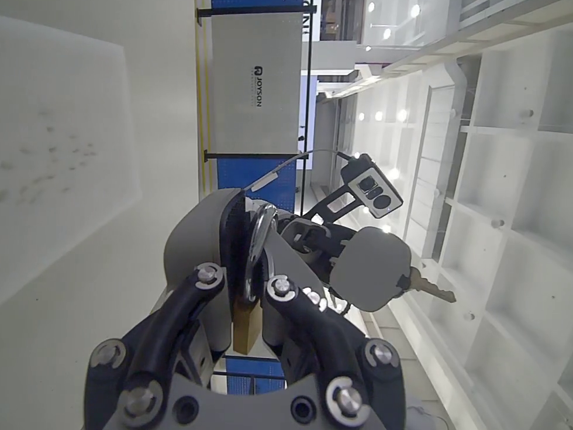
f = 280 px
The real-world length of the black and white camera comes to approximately 2.7 in.
